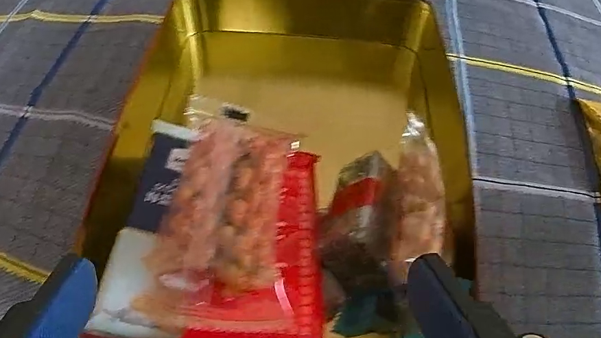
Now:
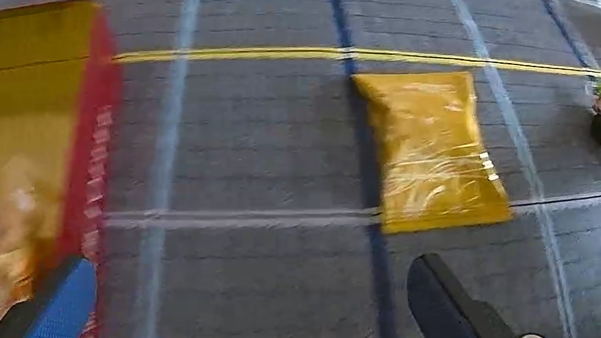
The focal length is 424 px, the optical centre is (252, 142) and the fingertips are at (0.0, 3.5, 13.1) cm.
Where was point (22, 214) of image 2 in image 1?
[429, 157]
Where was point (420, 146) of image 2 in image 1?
out of view
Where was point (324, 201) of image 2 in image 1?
[569, 183]
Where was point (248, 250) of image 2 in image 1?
[531, 210]
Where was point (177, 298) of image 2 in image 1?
[491, 239]
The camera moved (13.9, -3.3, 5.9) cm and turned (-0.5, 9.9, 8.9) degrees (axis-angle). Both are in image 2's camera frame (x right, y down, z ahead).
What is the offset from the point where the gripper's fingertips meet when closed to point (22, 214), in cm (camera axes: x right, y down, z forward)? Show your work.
Same point in image 1: (429, 157)
Lens distortion: too large to triangulate
Estimated depth ≈ 14.3 cm
Right of the camera ≈ -8.8 cm
Down from the camera ≈ 2.8 cm
From the fingertips = (right, down, depth) − fingertips = (-8.8, 2.8, 14.3) − (0.0, 3.5, 13.1) = (-8.8, -0.7, 1.2) cm
Between the fingers? no
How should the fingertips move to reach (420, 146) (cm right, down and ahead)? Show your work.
Same point in image 1: out of view, so can't triangulate
Estimated depth ≈ 19.9 cm
Right of the camera ≈ 8.4 cm
Down from the camera ≈ 0.2 cm
From the fingertips = (right, down, depth) − fingertips = (8.4, 0.2, 19.9) − (0.0, 3.5, 13.1) = (8.4, -3.3, 6.8) cm
Between the fingers? no
